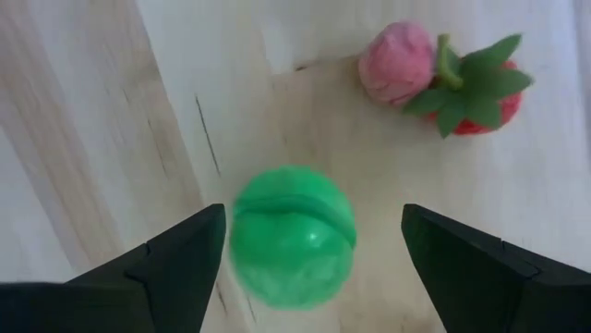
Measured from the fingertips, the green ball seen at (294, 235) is 0.5 in away.
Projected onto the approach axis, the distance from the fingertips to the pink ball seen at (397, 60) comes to 0.7 in.
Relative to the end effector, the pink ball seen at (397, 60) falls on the right.
